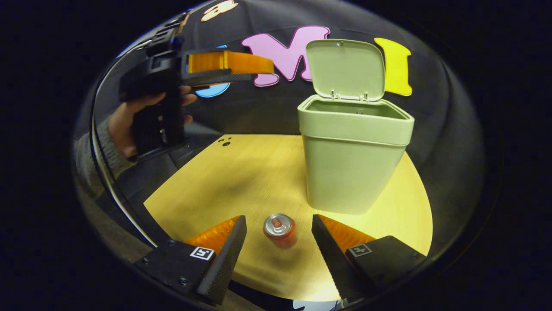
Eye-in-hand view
Depth estimate for the pale green bin near (351, 166), please.
A: 0.201 m
B: 0.092 m
C: 0.947 m
D: 0.436 m
A
The round wooden table near (242, 172) vs the red pop can near (280, 229): is the first one nearer the camera?
A: Yes
B: No
B
camera to the surface at (215, 196) distance pls
A: 0.430 m
B: 0.222 m
C: 1.613 m
D: 0.833 m
A
